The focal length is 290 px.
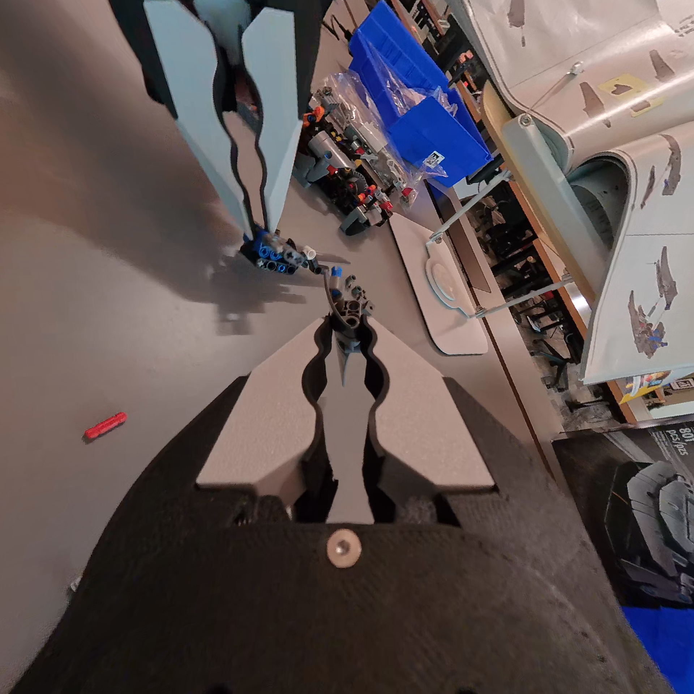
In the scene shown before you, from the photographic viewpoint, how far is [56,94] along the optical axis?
18.0 centimetres

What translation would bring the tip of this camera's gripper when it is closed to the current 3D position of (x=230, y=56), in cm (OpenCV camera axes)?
(-6.5, -14.4, 0.7)

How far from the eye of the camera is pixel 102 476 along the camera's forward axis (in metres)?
0.129

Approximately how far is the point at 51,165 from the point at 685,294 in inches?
20.87

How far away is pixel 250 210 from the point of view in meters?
0.171

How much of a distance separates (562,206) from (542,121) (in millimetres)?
84

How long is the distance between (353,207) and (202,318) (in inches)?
9.16

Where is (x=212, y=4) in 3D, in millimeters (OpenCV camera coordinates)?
(-65, -167, 142)

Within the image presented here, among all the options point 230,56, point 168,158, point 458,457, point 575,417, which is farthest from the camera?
point 575,417

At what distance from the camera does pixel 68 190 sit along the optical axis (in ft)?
0.538

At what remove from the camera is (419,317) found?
370 millimetres

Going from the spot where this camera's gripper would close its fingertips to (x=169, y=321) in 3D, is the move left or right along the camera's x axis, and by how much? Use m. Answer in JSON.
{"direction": "left", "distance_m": 0.106}

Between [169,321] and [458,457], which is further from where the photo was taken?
[169,321]

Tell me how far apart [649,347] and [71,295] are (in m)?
0.473

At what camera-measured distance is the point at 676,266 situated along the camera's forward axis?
290mm

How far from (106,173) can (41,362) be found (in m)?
0.126

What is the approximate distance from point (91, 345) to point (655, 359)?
47.2cm

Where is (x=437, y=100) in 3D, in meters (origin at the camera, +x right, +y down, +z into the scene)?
(0.155, -0.421, 0.497)

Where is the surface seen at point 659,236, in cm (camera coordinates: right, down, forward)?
(29.0, -10.2, 27.0)

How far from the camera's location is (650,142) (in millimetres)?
253

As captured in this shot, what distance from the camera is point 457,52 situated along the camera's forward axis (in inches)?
33.95

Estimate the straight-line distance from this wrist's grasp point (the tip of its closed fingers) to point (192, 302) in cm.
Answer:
10.6

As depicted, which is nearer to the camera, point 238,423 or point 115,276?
point 238,423

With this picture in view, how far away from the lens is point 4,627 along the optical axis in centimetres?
9.9

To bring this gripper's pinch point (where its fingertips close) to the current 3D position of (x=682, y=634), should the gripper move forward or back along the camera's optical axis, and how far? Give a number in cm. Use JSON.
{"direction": "forward", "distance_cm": 16.6}

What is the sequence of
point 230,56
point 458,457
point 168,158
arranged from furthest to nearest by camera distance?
point 168,158 > point 230,56 > point 458,457

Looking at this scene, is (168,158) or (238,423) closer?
(238,423)
